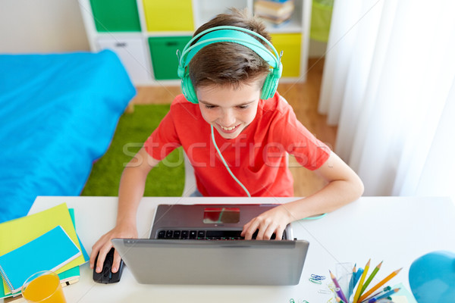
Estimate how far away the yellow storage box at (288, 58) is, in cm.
258.4
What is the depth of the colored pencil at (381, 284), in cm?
64.7
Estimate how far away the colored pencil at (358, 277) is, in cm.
66.4
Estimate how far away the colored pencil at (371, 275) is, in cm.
65.8
